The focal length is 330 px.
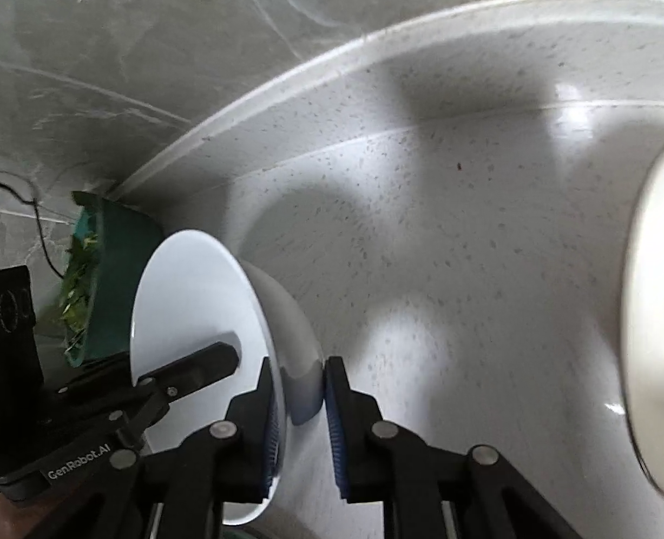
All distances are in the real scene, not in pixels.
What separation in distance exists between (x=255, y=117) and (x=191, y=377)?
0.454ft

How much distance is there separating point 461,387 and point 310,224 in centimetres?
12.2

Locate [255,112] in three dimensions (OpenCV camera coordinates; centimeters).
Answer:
(-3.8, -8.3, 15.7)

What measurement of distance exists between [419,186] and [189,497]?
15.4 cm

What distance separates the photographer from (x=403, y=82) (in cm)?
12.5

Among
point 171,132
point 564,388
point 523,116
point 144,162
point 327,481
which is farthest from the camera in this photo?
point 144,162

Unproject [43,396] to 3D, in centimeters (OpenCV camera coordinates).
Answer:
(-14.2, 6.3, 10.9)

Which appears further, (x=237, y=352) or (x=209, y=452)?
(x=237, y=352)

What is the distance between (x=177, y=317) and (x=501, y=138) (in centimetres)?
18.8

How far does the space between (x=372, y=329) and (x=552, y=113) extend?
0.140 meters

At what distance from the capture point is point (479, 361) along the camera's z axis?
128 millimetres

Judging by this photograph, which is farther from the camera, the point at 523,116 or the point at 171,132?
the point at 171,132

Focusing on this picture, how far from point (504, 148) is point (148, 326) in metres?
0.203

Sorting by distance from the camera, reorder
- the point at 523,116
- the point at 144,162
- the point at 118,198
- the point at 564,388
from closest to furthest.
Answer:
the point at 564,388
the point at 523,116
the point at 144,162
the point at 118,198

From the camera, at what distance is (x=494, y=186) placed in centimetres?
13.4

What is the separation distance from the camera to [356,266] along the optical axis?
173 mm

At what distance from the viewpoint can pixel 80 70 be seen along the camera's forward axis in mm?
111

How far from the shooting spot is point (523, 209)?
0.412 feet

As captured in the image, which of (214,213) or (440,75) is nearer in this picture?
(440,75)

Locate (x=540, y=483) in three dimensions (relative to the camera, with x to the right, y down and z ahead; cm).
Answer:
(9.2, 8.8, 9.9)

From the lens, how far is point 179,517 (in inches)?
1.75

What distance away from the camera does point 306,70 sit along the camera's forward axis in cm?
13.3

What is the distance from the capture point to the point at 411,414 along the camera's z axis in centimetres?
14.2
